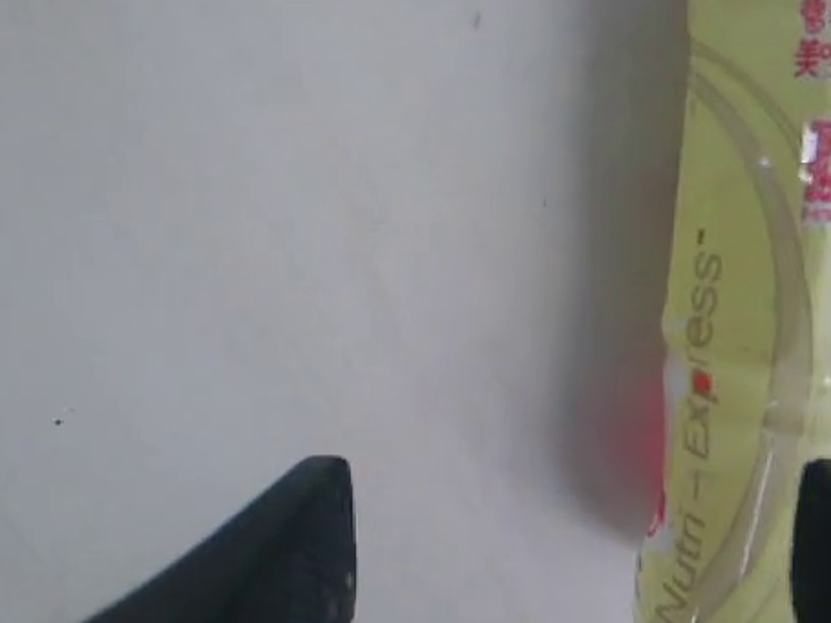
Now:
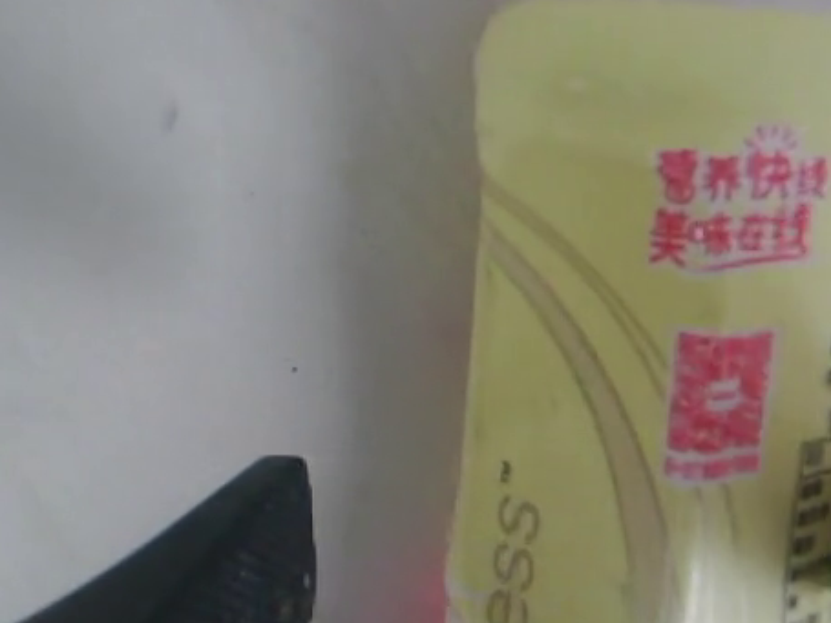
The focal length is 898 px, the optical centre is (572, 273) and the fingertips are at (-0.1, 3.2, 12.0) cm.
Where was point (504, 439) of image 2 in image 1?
[699, 213]
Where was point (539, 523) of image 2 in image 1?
[721, 266]
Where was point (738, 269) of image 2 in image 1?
out of view
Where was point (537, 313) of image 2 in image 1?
[717, 125]
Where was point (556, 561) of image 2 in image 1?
[730, 289]
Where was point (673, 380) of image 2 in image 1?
[807, 153]
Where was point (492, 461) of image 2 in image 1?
[691, 231]
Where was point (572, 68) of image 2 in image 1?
out of view
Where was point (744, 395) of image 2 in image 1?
out of view
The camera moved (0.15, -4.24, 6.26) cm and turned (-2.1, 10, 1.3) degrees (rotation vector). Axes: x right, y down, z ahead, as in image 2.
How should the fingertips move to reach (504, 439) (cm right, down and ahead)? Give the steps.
Same point in image 1: (699, 213)
Lens distortion: small
Corrected for the turn = (699, 213) rotated by (2.1, -10, -1.3) degrees = (540, 179)
Parallax in y = 179 - 439 = -260 px
Pixels from centre = 179 - 273 = -94 px
Depth = (focal length · move down - pixels from centre · move ahead) / parallax = (898 · (-4.24) - (-94) · 6.26) / (-260) = (-3807.52 - (-588.44)) / (-260) = -3219.08 / (-260) = 12.4 cm
Right of the camera = (x - centre x) · depth / focal length = (504 - 572) · 12.4 / 898 = -0.9 cm
Down from the camera = (y - centre y) · depth / focal length = (439 - 273) · 12.4 / 898 = 2.3 cm
Offset = (right, down, depth) - fingertips = (-0.9, 2.3, 12.4) - (-0.1, 3.2, 12.0) = (-0.8, -0.9, 0.4) cm
Between the fingers? maybe
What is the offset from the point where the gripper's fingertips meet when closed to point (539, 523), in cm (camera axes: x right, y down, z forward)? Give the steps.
Same point in image 1: (721, 266)
Lens distortion: small
Corrected for the turn = (721, 266) rotated by (2.1, -10, -1.3) degrees = (562, 232)
Parallax in y = 232 - 523 = -291 px
Pixels from centre = 232 - 273 = -41 px
Depth = (focal length · move down - pixels from centre · move ahead) / parallax = (898 · (-4.24) - (-41) · 6.26) / (-291) = (-3807.52 - (-256.66)) / (-291) = -3550.86 / (-291) = 12.2 cm
Right of the camera = (x - centre x) · depth / focal length = (539 - 572) · 12.2 / 898 = -0.4 cm
Down from the camera = (y - centre y) · depth / focal length = (523 - 273) · 12.2 / 898 = 3.4 cm
Offset = (right, down, depth) - fingertips = (-0.4, 3.4, 12.2) - (-0.1, 3.2, 12.0) = (-0.3, 0.2, 0.2) cm
Between the fingers? yes
